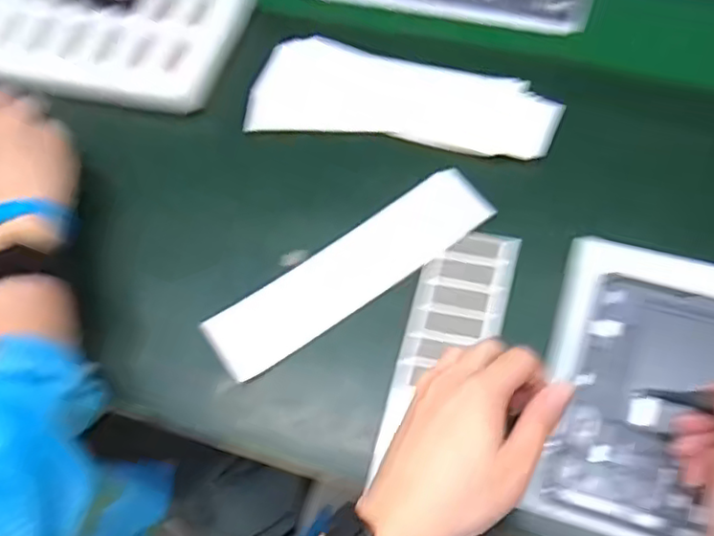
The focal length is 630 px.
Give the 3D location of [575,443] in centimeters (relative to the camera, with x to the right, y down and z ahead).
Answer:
(14.2, 11.4, 38.5)

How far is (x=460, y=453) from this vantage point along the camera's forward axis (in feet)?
1.018

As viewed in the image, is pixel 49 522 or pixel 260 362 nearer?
pixel 49 522

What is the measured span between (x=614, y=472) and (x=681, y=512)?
4.5 centimetres

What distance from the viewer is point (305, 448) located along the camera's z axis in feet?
1.403

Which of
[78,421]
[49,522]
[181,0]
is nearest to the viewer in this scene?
[49,522]

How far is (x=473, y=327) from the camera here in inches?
17.42

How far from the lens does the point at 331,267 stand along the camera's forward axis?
483 mm

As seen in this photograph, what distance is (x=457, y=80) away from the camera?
0.544 metres

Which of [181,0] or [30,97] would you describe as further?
[181,0]

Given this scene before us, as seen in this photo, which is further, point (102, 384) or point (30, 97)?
point (30, 97)

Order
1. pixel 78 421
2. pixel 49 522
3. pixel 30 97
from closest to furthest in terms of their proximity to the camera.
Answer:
pixel 49 522 < pixel 78 421 < pixel 30 97

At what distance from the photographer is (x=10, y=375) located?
398mm

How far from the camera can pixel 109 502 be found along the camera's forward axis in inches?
24.71

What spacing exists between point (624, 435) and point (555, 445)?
4.6cm

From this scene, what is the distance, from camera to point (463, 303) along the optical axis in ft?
1.481

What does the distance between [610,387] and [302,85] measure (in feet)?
1.193

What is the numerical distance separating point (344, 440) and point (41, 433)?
0.178 meters

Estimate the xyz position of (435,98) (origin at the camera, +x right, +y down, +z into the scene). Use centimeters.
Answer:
(7.0, -14.3, 53.5)

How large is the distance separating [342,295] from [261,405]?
9.6 centimetres

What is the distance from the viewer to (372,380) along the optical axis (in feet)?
1.431

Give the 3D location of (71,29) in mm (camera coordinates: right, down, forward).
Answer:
(-252, -214, 627)

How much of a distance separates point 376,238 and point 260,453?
17.7 cm
